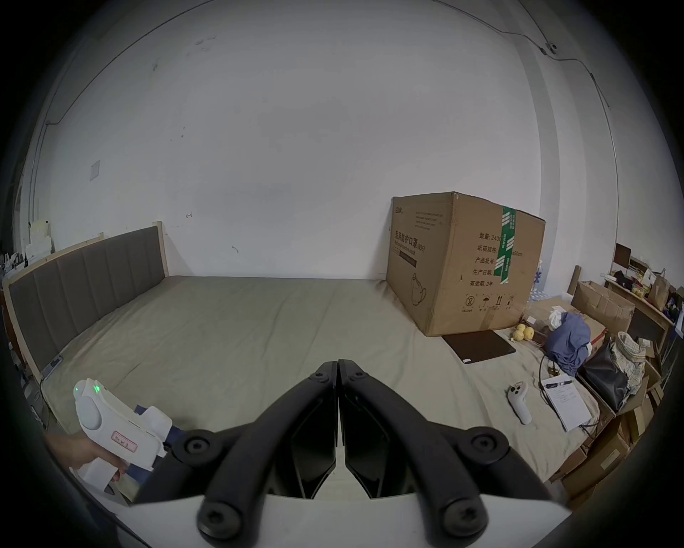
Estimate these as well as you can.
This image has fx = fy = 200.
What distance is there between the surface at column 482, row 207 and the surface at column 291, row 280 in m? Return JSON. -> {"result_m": 0.976}
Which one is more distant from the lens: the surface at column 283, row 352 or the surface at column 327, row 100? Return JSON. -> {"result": "surface at column 327, row 100"}
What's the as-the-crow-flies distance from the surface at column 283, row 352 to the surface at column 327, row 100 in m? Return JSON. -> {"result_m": 1.258}
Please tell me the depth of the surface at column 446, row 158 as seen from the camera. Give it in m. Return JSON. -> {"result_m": 1.013}
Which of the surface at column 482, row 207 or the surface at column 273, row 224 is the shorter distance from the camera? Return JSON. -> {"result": "surface at column 482, row 207"}
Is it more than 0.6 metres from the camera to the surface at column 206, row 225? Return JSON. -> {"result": true}
